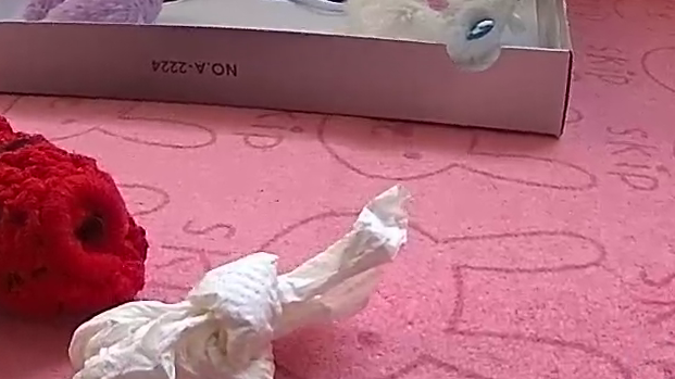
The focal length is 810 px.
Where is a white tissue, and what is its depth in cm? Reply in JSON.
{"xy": [139, 355], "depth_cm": 15.9}
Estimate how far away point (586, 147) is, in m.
0.302
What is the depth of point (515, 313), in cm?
21.3
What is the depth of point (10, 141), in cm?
19.0
